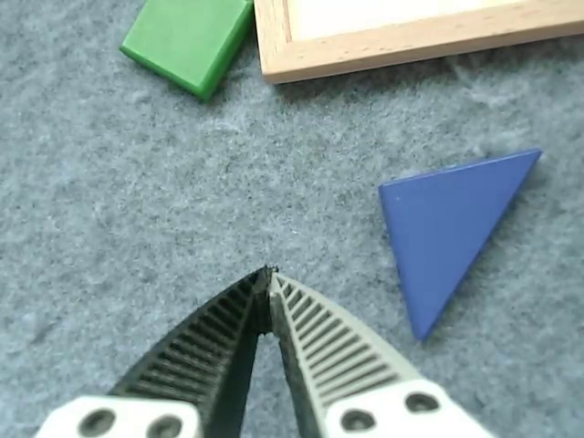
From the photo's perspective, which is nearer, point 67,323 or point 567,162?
point 567,162

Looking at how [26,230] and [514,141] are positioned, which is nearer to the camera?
[514,141]

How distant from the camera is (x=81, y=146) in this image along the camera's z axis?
0.150 m

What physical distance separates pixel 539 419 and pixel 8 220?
0.189m

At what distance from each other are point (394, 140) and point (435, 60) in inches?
1.11

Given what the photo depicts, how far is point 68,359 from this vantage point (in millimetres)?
145

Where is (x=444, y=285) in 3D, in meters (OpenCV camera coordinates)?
(0.043, 0.018, 0.117)

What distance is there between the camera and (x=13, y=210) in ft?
0.501

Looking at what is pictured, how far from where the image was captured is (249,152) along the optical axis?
13.9cm

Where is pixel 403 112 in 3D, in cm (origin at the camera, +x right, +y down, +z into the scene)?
(3.5, -3.4, 13.2)

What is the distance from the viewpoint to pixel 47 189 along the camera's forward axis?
0.151 meters

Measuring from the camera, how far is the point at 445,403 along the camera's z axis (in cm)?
7.1

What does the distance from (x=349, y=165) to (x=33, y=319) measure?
0.125 m

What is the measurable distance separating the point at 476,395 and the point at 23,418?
153 millimetres

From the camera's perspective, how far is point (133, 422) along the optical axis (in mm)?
68

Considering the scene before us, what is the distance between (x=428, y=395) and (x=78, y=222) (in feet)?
0.424

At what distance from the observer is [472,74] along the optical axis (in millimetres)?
129

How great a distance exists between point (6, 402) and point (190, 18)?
15.0 cm

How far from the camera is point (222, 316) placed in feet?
0.341

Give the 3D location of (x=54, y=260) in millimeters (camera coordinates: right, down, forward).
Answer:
(-85, 14, 149)
